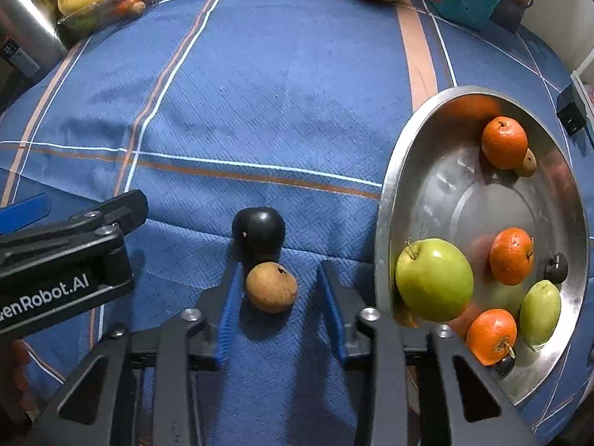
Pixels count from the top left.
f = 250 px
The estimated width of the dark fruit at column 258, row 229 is 26mm.
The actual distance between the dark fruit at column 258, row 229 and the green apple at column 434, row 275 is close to 87mm.
